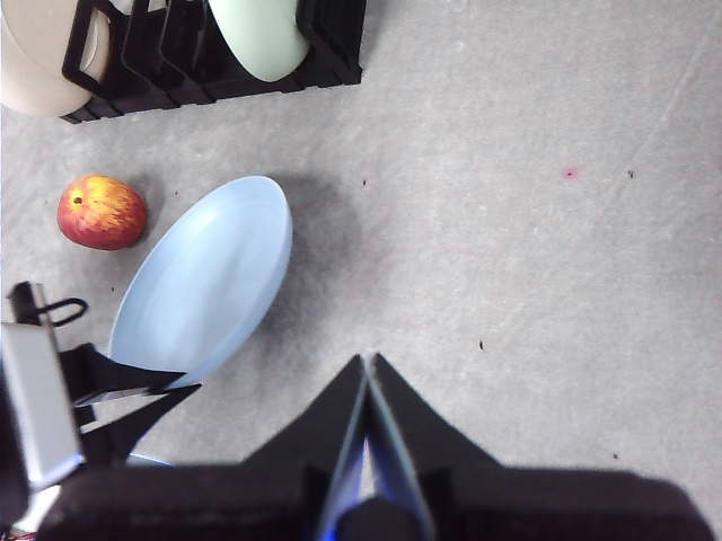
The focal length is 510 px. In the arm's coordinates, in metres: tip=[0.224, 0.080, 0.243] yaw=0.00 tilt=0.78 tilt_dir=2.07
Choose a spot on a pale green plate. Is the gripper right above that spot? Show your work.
Pale green plate: pixel (261, 33)
Going straight down, the gripper lands at: (517, 403)
Error right in the picture ~ -0.135 m
Error up in the picture ~ 0.241 m
Picture right, in the arm's axes = (cos(yaw), sin(yaw)) = (cos(0.00), sin(0.00)) = (1.000, 0.000)
Picture up, in the arm's axes = (-sin(yaw), cos(yaw)) = (0.000, 1.000)
Move = error right * picture right + error up * picture up = -0.135 * (1.000, 0.000) + 0.241 * (0.000, 1.000) = (-0.135, 0.241) m
Goal = tip + move = (0.224, 0.080) + (-0.135, 0.241) = (0.089, 0.321) m
Length of the move = sqrt((-0.135)**2 + 0.241**2) = 0.276 m
Lined up (within 0.02 m)? 0.276 >= 0.02, so no
